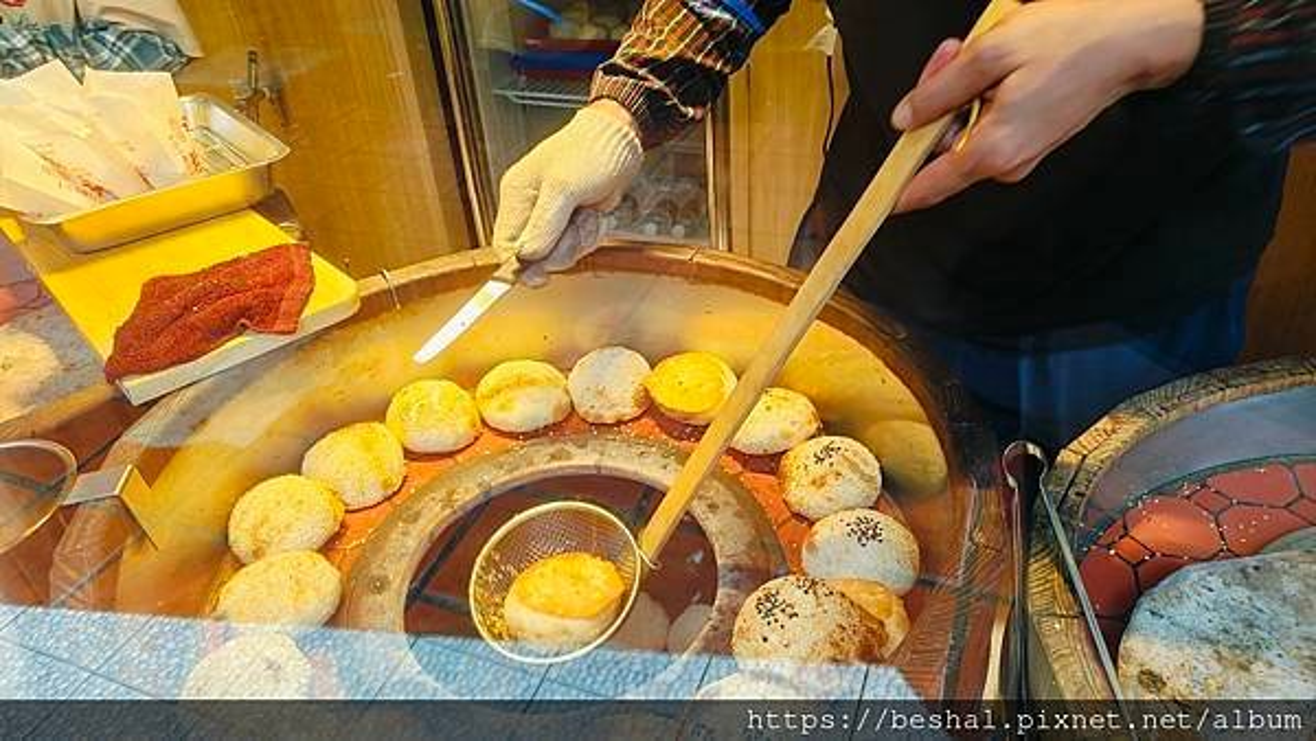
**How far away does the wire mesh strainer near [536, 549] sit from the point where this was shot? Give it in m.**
I'd estimate 0.763 metres.

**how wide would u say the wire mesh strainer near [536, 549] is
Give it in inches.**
5.0 inches

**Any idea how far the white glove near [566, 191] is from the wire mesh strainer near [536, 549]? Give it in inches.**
11.6 inches or so.

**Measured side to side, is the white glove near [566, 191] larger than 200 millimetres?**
no

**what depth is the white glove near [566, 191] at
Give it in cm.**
The white glove near [566, 191] sits about 86.6 centimetres away.

